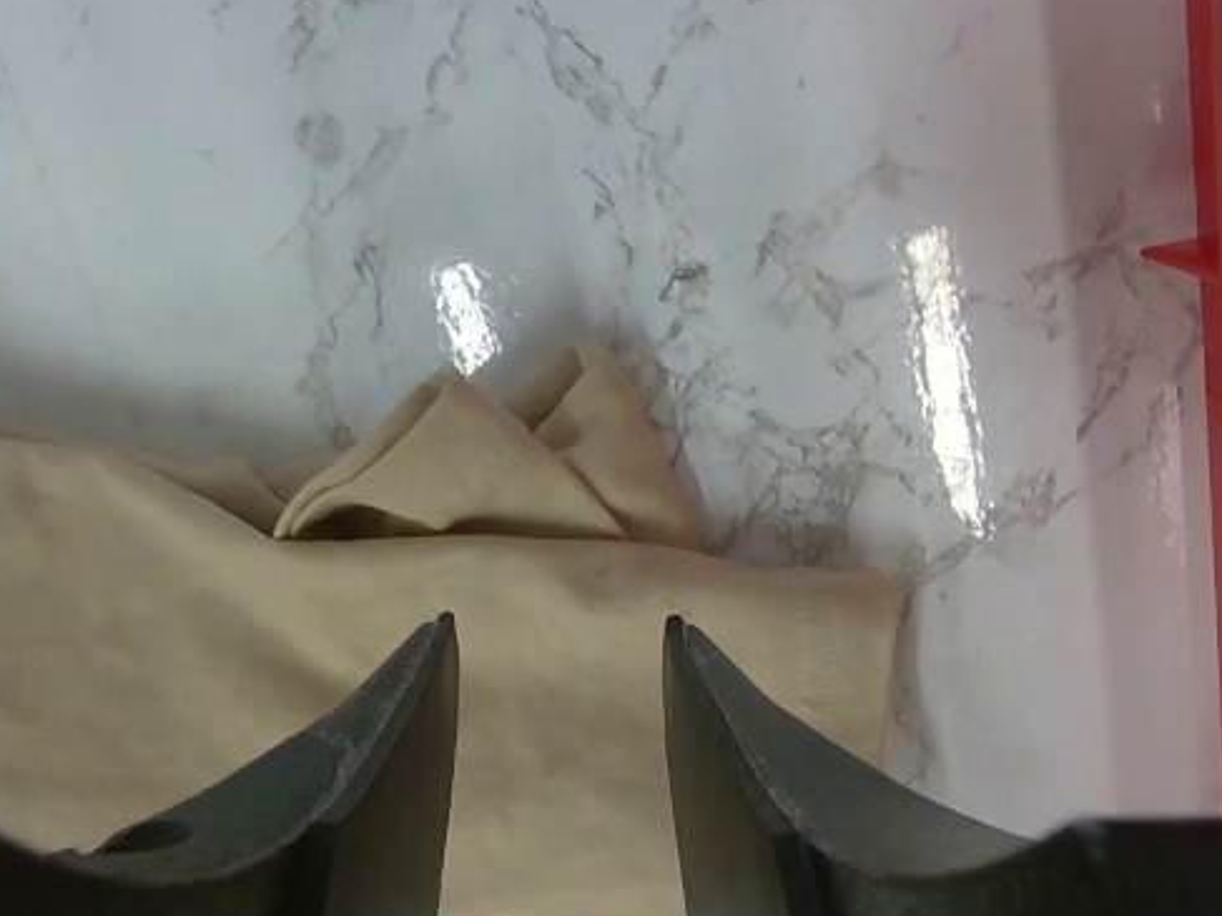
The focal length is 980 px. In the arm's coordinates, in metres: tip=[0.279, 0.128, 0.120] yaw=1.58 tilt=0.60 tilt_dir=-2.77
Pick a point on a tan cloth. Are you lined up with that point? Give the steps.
Tan cloth: at (41, 633)
Spot straight below the gripper: (652, 482)
Gap right in the picture ≈ -0.164 m
Gap up in the picture ≈ -0.047 m
Picture right, in the arm's axes = (cos(yaw), sin(yaw)) = (cos(1.58), sin(1.58)) = (-0.009, 1.000)
Picture up, in the arm's axes = (-sin(yaw), cos(yaw)) = (-1.000, -0.009)
Move = gap right × picture right + gap up × picture up = -0.164 × (-0.009, 1.000) + (-0.047) × (-1.000, -0.009) = (0.048, -0.164) m
New position = tip + move = (0.279, 0.128) + (0.048, -0.164) = (0.327, -0.036) m
Distance to move = √(0.048² + (-0.164)²) = 0.171 m
Lined up (within 0.02 m)? 0.171 ≥ 0.02, so no
